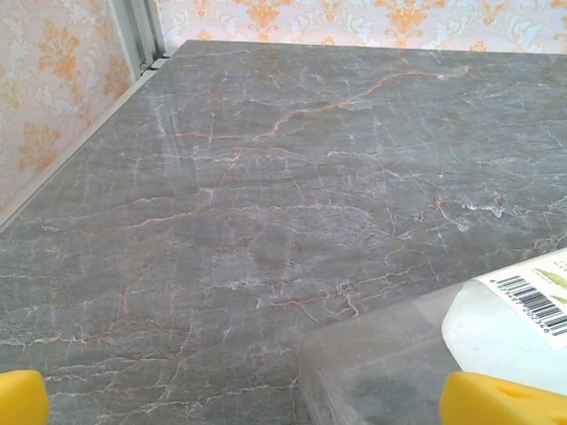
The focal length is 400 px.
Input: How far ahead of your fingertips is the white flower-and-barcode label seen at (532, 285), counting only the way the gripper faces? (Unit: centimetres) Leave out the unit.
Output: 5.1
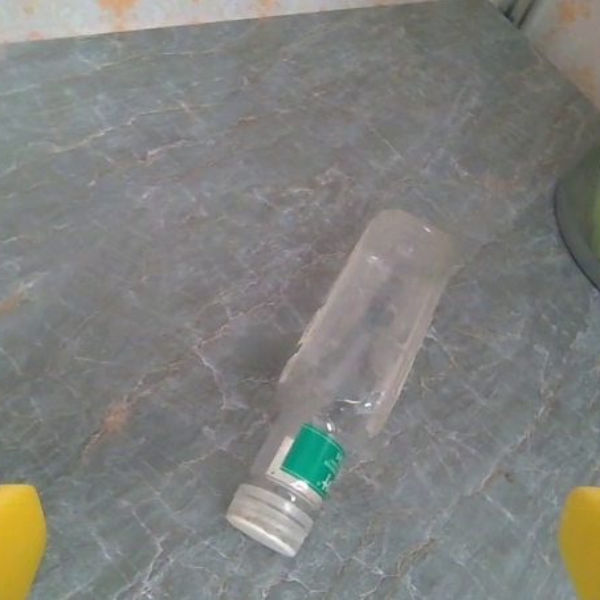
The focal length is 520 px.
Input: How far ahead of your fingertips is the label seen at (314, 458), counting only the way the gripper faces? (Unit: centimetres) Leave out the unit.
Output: 13.1
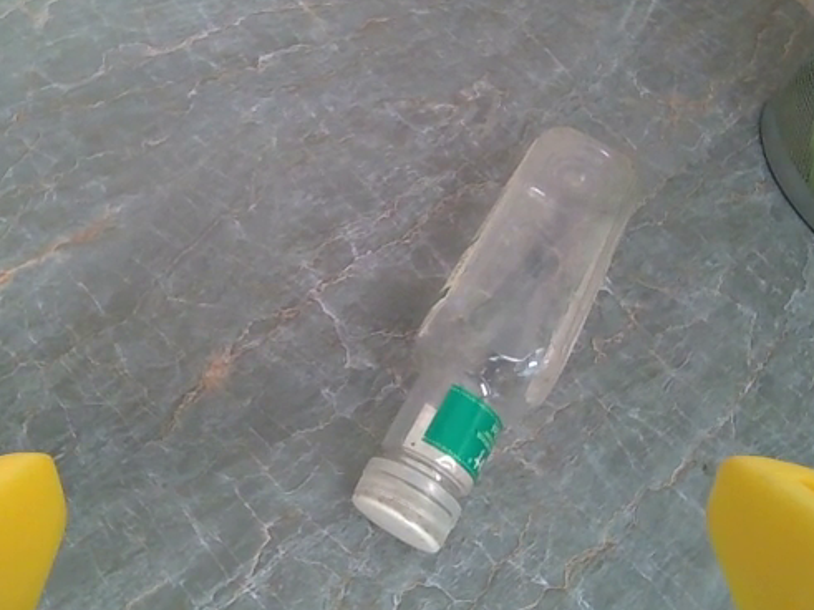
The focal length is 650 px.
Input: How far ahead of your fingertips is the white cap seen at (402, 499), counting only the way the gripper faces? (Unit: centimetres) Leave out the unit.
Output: 10.8
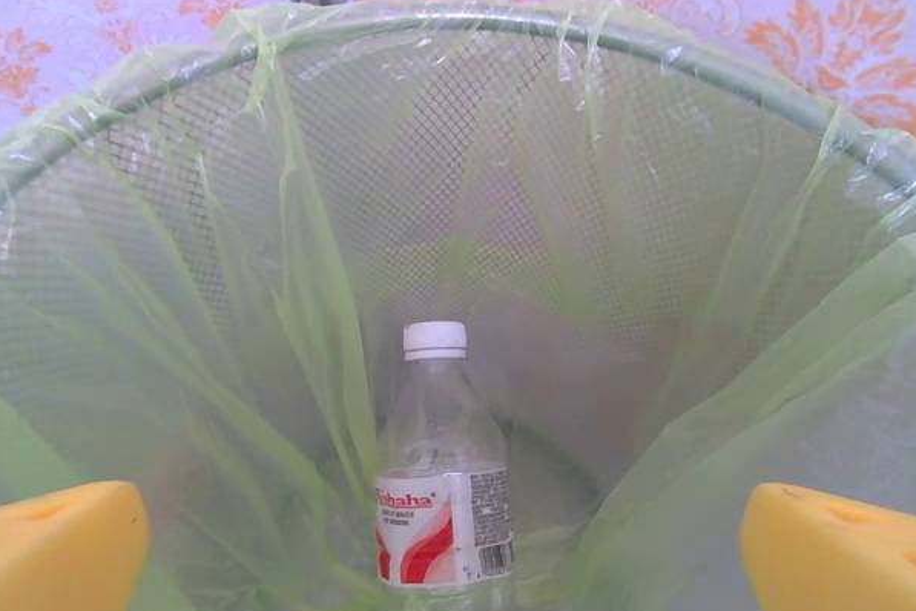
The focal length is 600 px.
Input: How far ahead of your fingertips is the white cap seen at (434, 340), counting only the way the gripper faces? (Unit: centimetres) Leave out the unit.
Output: 18.6
